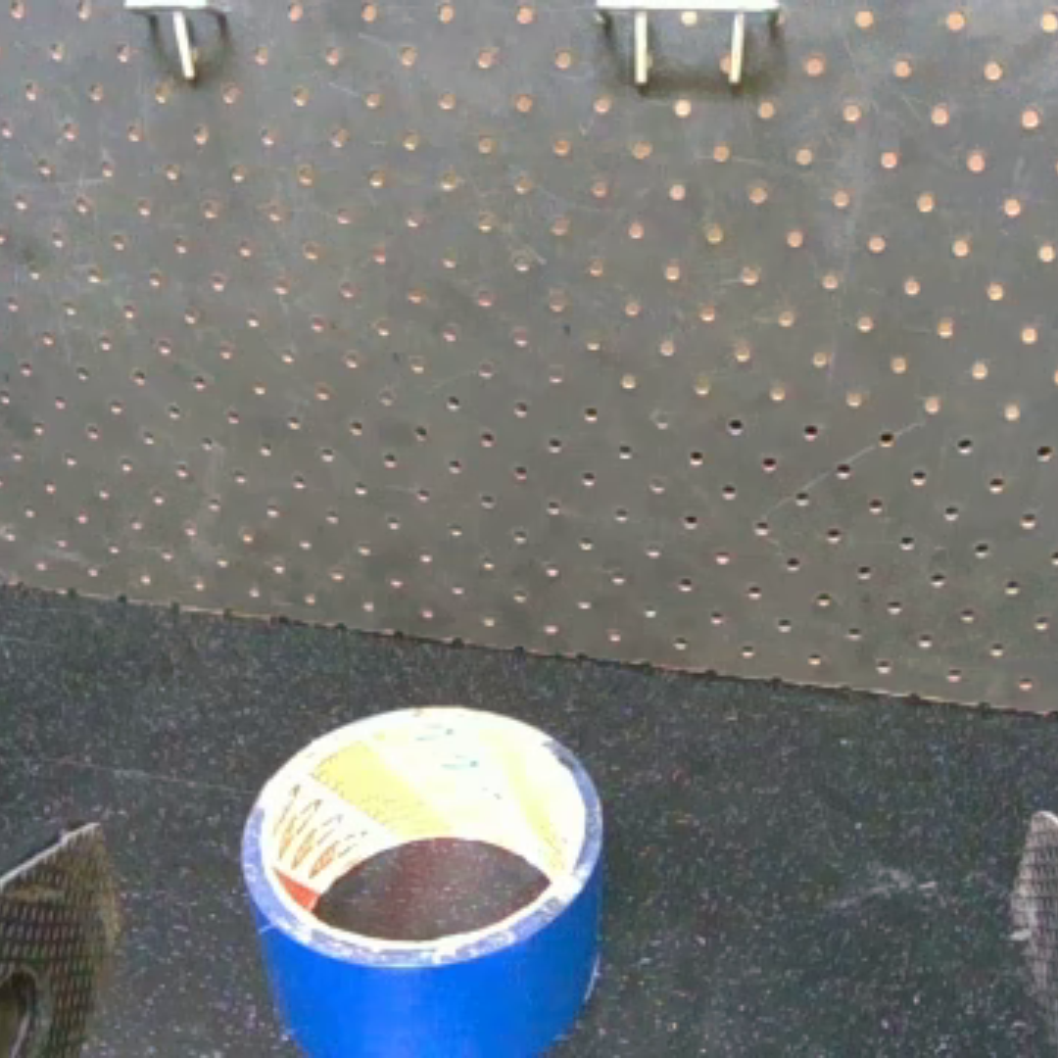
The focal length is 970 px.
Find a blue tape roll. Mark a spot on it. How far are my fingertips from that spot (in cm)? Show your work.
Where the fingertips would meet: pixel (570, 834), depth ~ 9.9 cm
Blue tape roll: pixel (471, 994), depth ~ 22.4 cm
Forward = object depth - fingertip depth = 22.4 - 9.9 = 12.5 cm
Right of the fingertips ~ -2.3 cm
Down from the fingertips ~ 7.6 cm
Total distance = sqrt(forward**2 + right**2 + down**2) = sqrt(12.5**2 + (-2.3)**2 + 7.6**2) = 14.8 cm
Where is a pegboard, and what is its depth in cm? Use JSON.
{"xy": [921, 368], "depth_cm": 31.8}
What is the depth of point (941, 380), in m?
0.319
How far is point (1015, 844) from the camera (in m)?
0.309
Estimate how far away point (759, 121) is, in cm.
29.7
